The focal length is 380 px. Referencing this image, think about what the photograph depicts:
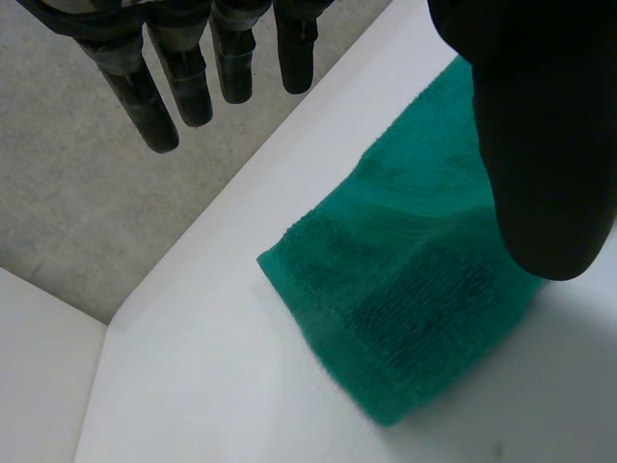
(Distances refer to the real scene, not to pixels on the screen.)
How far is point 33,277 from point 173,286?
28.0cm

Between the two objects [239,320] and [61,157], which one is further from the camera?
[61,157]

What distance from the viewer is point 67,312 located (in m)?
0.589

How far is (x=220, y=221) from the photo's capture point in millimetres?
537

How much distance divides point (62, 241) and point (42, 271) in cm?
5.8

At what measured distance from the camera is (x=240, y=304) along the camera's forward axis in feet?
1.052

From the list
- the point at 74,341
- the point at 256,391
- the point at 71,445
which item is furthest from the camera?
the point at 74,341

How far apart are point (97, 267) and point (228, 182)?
0.848 feet

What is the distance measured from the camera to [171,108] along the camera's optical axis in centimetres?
59.8

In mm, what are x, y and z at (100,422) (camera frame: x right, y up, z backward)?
(-215, -193, -387)

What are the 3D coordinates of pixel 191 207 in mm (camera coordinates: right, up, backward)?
(-203, 46, -649)

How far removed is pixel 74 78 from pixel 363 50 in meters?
0.433

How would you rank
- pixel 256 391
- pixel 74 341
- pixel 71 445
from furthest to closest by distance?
pixel 74 341
pixel 71 445
pixel 256 391

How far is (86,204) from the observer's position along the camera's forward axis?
59.3 centimetres

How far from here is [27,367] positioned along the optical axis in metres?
0.443

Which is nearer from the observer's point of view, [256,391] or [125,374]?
[256,391]

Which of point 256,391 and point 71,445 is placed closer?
point 256,391

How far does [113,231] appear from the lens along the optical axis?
0.618 meters

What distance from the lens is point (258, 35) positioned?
2.008 ft

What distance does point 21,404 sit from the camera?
0.398m

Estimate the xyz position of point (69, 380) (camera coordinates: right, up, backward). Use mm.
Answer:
(-299, -182, -468)

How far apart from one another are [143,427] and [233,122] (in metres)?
0.478

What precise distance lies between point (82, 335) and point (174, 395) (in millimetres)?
349
